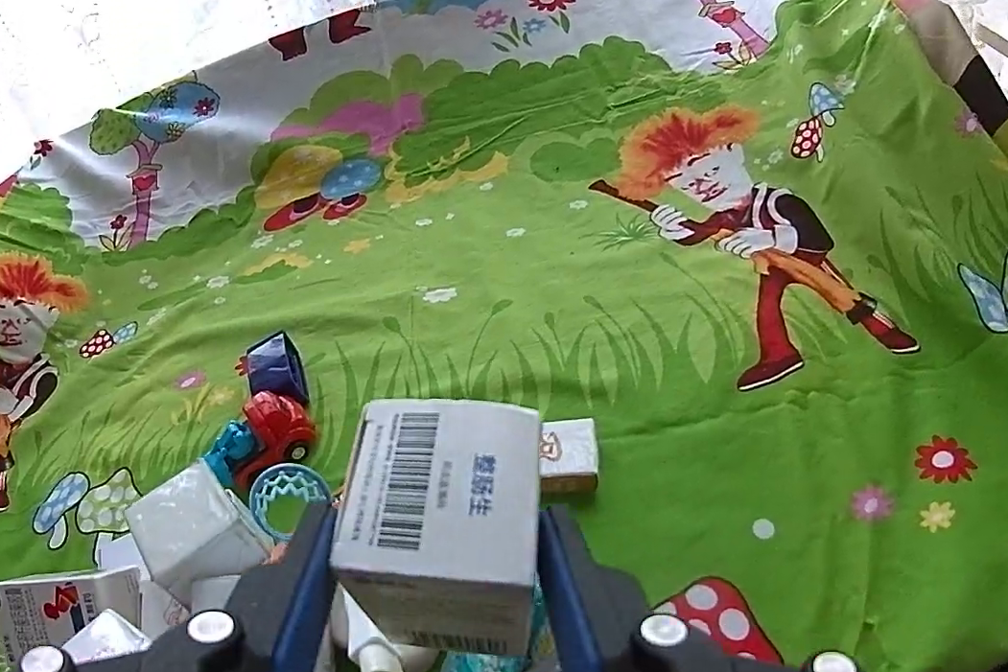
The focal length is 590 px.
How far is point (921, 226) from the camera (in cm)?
25.5
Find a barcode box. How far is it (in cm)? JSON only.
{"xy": [443, 519], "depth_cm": 10.6}
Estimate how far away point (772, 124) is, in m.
0.369
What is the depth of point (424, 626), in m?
0.122
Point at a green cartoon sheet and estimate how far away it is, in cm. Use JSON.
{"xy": [621, 304], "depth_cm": 33.1}
